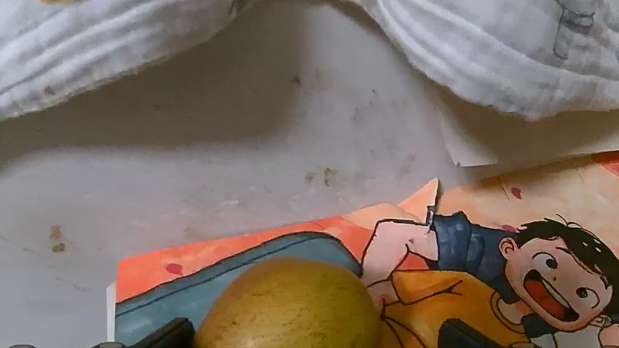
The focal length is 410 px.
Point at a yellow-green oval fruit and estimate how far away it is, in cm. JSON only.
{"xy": [285, 337], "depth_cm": 11.5}
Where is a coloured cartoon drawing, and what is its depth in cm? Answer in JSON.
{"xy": [506, 226], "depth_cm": 21.3}
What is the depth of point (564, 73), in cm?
11.0
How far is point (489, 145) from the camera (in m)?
0.18
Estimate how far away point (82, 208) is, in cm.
18.5
